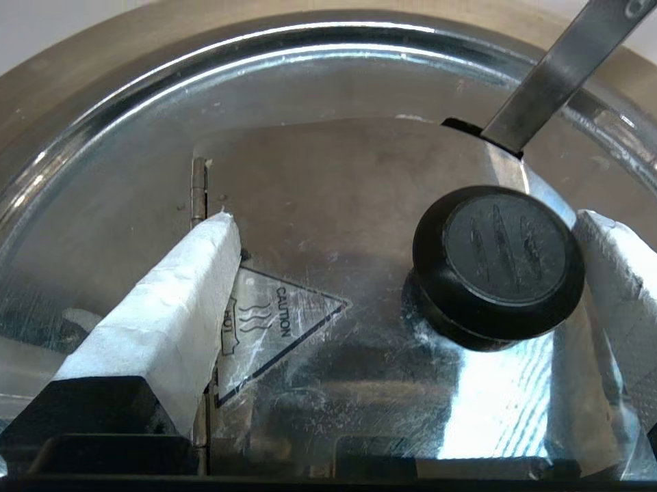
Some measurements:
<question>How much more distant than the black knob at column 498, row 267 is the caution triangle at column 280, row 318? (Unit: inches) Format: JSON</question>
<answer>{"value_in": 0.9}</answer>
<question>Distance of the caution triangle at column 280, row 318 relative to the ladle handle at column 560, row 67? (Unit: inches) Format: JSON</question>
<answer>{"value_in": 4.6}</answer>
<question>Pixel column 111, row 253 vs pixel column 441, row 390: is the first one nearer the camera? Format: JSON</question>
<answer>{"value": false}</answer>
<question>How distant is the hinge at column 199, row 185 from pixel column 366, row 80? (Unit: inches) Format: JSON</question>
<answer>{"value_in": 3.0}</answer>
